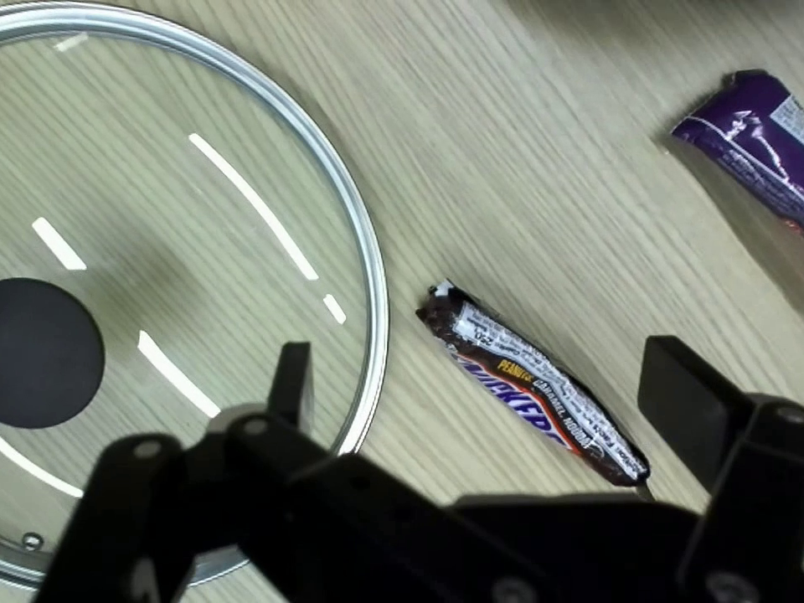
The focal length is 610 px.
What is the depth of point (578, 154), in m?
0.281
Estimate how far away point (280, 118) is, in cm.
27.7
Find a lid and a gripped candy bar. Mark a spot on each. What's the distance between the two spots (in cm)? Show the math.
Lid: at (98, 229), depth ≈ 28.6 cm
Gripped candy bar: at (548, 399), depth ≈ 27.3 cm
Offset in the image plane ≈ 22.0 cm
Depth offset = 28.6 − 27.3 = 1.3 cm
Distance = √(offset in the image plane² + depth offset²) = √(22.0² + 1.3²) = 22.0 cm
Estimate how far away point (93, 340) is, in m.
0.226
